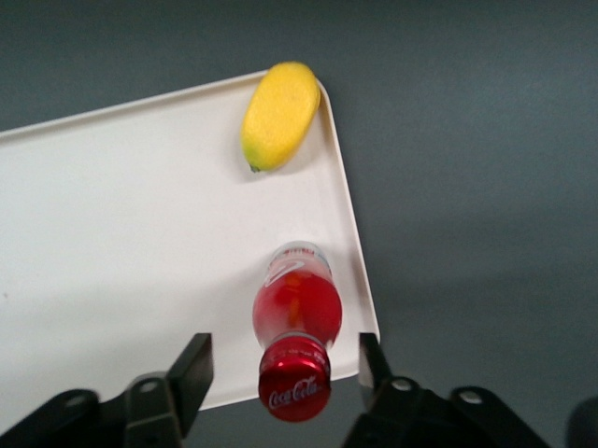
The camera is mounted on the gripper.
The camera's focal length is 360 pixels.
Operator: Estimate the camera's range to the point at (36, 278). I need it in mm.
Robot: 310 mm
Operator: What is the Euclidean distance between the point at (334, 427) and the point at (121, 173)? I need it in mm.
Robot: 297 mm
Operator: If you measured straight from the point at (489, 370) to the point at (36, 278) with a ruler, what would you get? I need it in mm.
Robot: 414 mm
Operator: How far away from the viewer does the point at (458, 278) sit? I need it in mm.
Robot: 323 mm
